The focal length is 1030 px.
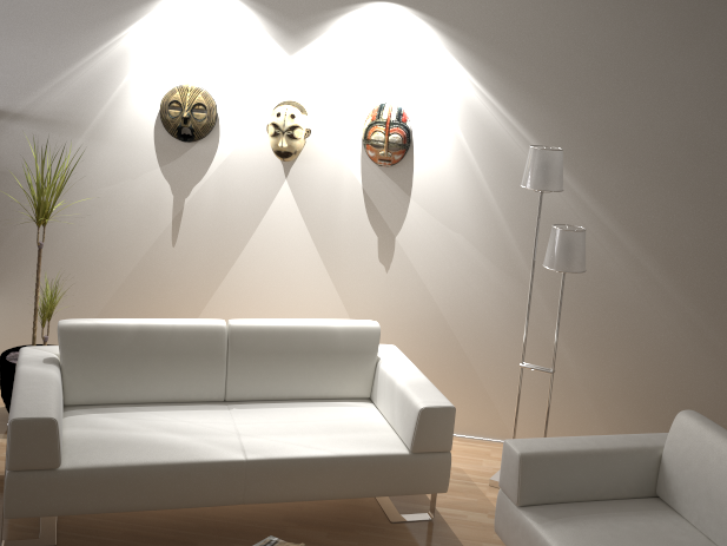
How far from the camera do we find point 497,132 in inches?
211

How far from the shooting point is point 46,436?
4.05 m

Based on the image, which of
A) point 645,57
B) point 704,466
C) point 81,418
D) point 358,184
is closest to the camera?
point 704,466

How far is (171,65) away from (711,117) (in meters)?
2.88

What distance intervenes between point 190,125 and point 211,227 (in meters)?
0.57

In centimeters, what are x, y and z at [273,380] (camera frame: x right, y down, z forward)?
(-41, 48, 489)

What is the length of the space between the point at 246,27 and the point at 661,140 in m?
2.27

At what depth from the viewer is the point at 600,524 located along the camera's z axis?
3.91 m

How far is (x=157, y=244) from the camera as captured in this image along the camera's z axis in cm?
579

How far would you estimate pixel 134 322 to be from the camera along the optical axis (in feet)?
15.6

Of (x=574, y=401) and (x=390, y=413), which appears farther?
(x=574, y=401)

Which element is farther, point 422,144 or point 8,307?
point 8,307

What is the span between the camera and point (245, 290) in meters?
5.77

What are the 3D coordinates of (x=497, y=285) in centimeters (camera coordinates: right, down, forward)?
(72, 7, 553)

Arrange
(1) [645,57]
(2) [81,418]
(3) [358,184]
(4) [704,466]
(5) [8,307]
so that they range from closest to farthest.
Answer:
(4) [704,466] → (2) [81,418] → (1) [645,57] → (3) [358,184] → (5) [8,307]

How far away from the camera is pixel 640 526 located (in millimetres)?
3907

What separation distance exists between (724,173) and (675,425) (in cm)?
164

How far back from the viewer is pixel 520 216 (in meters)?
5.43

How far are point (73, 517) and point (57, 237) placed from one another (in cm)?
186

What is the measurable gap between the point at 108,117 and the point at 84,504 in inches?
91.6

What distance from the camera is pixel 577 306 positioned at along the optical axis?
5478 millimetres

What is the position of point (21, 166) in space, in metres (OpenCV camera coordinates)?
(-1.88, -0.59, 5.83)

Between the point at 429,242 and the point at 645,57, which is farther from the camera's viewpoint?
the point at 429,242
